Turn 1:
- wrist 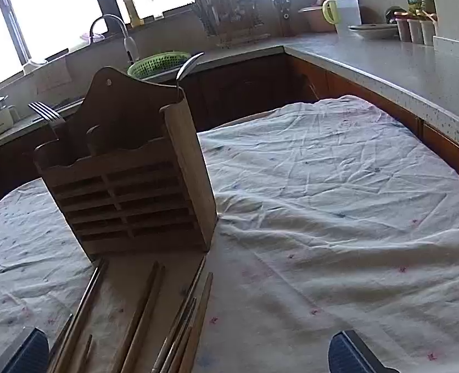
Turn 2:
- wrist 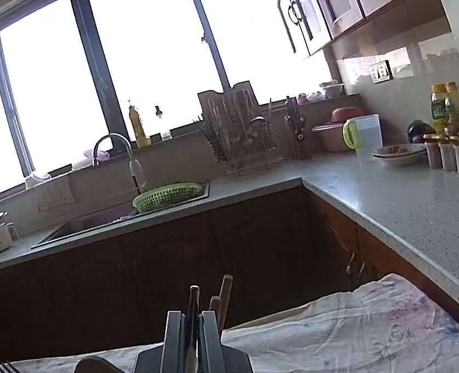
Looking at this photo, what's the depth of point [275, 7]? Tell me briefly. Close to 158 cm.
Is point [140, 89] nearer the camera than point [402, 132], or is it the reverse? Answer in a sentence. I'd say point [402, 132].
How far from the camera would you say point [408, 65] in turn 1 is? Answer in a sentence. Its depth is about 57 cm.
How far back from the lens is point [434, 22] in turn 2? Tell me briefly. Depth: 83 cm.
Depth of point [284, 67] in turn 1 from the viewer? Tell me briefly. Estimated at 121 cm.
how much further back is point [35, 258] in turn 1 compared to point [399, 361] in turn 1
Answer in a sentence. Depth difference is 20 cm.
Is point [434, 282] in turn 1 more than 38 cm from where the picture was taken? No
